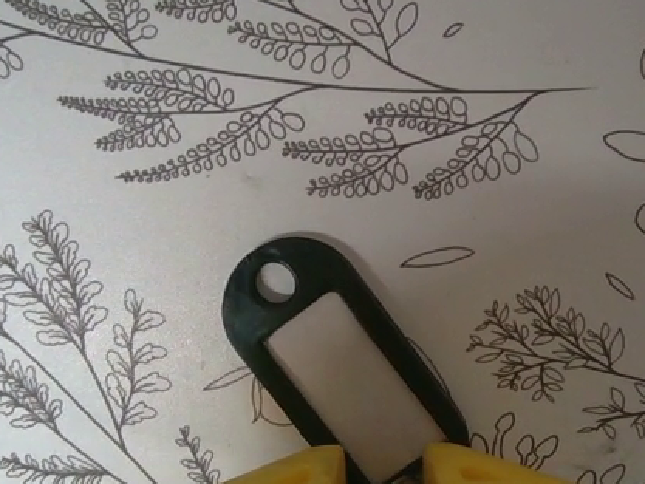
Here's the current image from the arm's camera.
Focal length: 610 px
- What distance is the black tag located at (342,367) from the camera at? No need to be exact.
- About 9 cm.
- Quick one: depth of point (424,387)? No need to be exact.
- About 9 cm.
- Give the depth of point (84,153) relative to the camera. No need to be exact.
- About 9 cm.
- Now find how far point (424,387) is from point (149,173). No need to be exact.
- About 5 cm.
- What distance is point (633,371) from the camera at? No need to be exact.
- About 9 cm.
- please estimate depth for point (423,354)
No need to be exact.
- About 9 cm.
